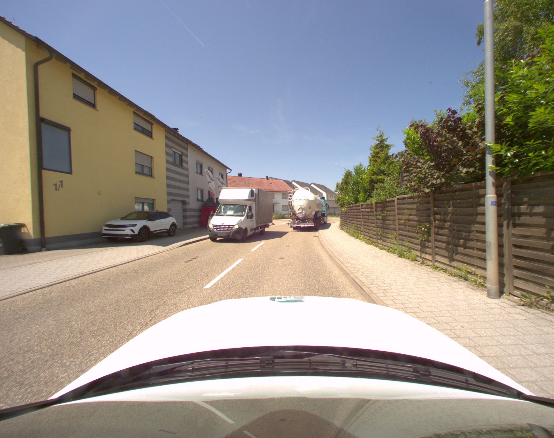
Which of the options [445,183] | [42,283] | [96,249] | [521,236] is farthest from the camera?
[96,249]

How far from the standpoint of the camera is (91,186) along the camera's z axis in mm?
10606

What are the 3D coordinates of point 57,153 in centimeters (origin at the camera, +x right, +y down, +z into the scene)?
(-905, -267, 922)

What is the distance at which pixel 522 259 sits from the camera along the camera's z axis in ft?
10.0

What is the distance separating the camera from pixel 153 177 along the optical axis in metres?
15.2

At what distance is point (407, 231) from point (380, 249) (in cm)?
191

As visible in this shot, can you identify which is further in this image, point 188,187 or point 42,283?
point 188,187

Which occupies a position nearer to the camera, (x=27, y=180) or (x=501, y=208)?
(x=501, y=208)

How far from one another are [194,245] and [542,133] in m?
10.9

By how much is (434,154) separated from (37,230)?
13194mm

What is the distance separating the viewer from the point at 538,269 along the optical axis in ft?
9.21

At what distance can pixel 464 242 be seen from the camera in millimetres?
4096

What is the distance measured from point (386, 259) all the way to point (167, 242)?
967cm

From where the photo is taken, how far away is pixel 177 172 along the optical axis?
18.3 m

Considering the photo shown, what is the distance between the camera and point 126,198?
42.1 ft

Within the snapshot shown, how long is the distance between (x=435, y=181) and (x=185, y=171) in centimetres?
1951

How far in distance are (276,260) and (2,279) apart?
6520 mm

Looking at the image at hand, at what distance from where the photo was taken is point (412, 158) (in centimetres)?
589

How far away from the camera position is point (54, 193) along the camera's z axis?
29.7 ft

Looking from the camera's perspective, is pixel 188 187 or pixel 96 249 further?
pixel 188 187

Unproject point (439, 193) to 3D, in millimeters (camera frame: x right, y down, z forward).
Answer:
(3716, -571, 4782)

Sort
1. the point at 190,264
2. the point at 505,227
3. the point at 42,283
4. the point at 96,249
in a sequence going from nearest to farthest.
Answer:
1. the point at 505,227
2. the point at 42,283
3. the point at 190,264
4. the point at 96,249

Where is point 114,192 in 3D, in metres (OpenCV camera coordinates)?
(-8.74, -1.45, 11.98)
